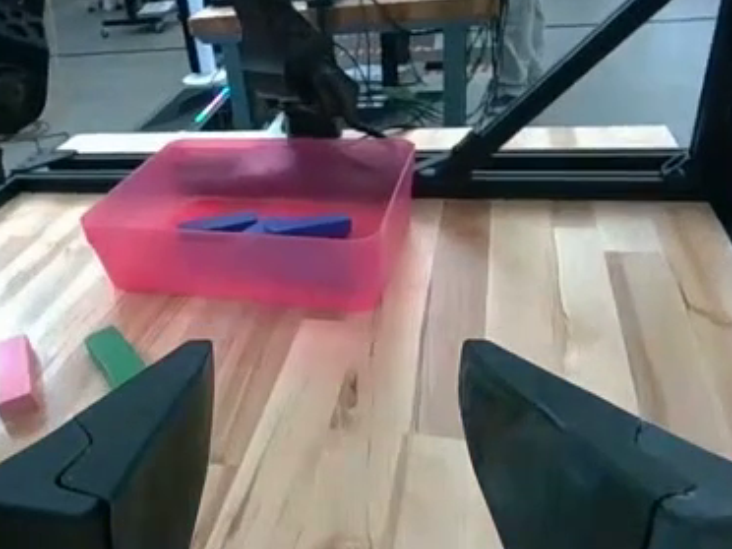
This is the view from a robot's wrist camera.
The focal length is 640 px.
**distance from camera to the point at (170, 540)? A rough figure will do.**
78 mm

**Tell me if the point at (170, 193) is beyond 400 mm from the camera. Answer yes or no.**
Yes

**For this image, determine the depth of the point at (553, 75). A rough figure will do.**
564 mm

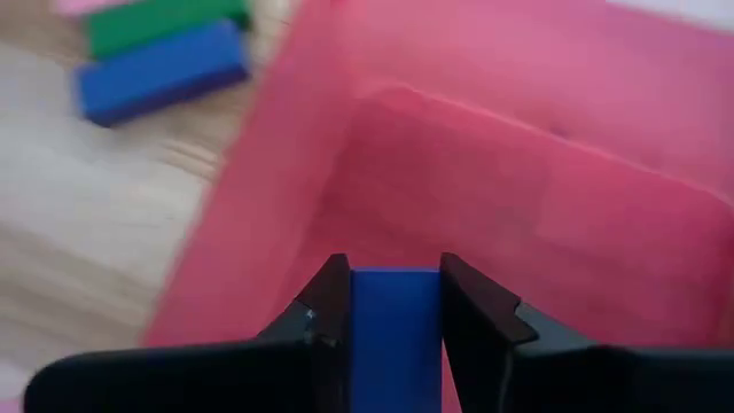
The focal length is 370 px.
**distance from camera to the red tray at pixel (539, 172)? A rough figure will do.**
159 mm

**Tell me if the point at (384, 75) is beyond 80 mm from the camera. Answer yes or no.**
Yes

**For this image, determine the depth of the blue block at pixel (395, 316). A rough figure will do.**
88 mm

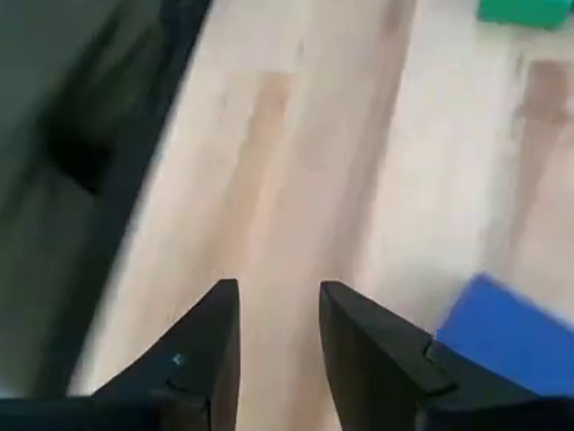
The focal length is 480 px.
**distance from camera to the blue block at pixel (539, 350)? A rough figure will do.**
131 mm

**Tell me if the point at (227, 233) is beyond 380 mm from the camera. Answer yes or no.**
No

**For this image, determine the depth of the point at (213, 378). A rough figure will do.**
63 mm

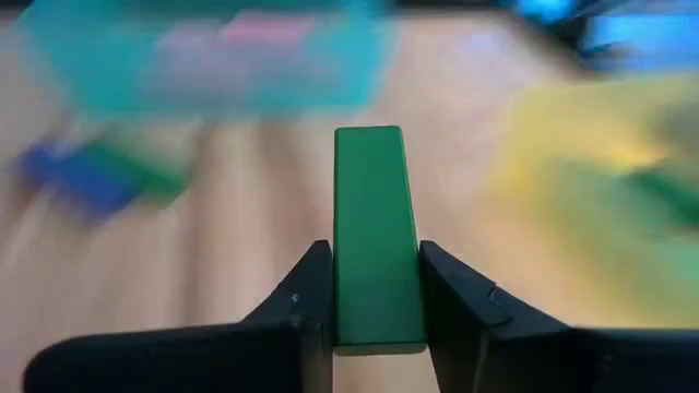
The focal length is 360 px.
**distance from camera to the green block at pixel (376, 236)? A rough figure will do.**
98 mm

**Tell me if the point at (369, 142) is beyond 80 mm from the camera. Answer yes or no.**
Yes

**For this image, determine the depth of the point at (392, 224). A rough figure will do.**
101 mm

